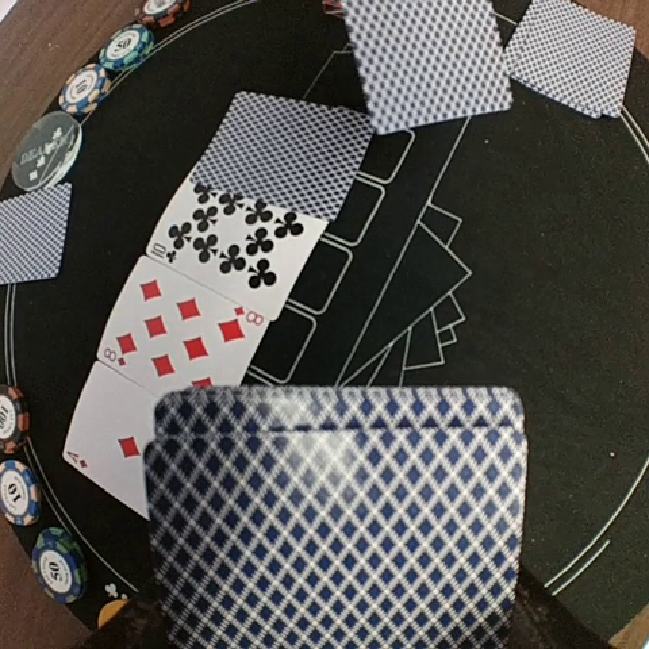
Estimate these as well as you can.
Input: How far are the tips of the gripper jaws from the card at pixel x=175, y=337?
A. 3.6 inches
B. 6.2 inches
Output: B
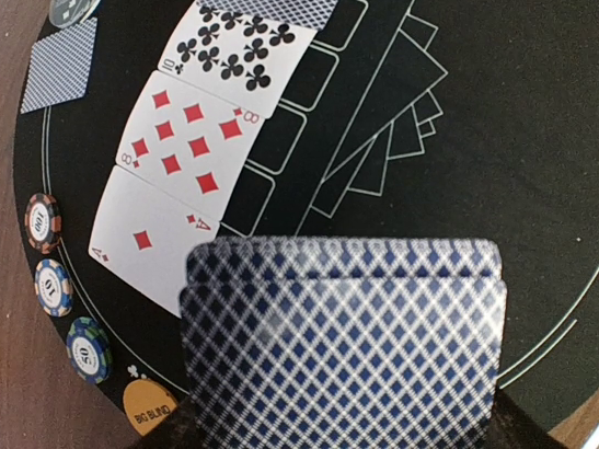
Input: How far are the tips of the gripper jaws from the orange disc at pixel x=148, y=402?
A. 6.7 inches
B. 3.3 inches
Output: A
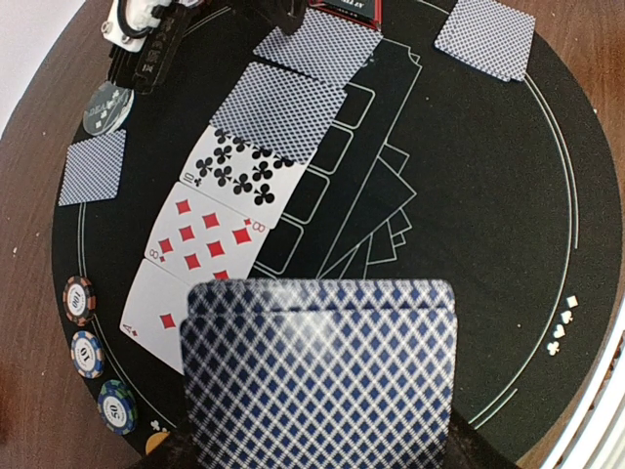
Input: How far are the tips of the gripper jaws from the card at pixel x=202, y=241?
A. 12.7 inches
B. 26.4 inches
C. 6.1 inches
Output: C
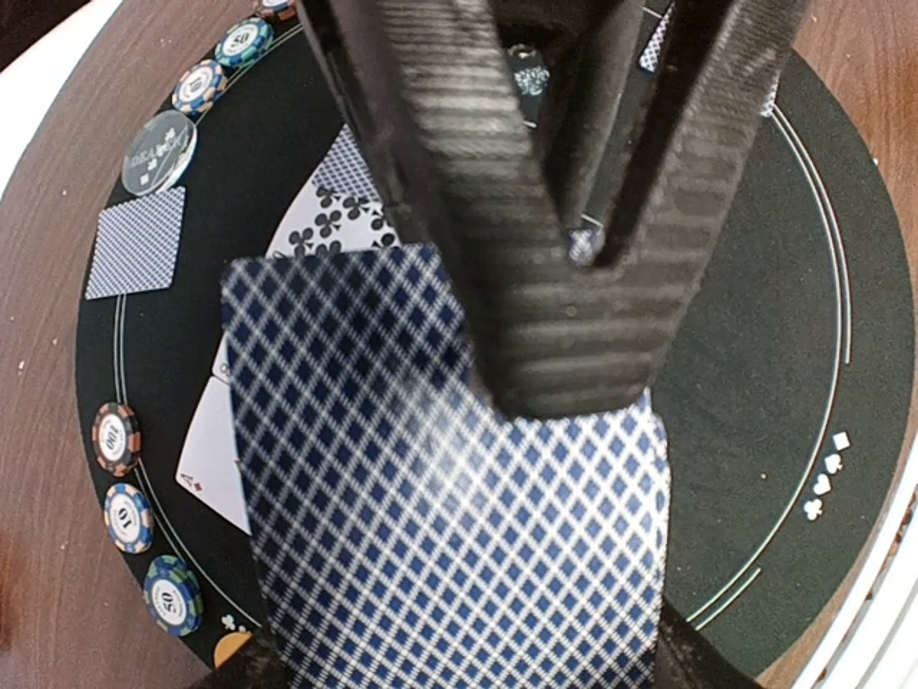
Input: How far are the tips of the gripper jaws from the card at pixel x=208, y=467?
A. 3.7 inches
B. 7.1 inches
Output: B
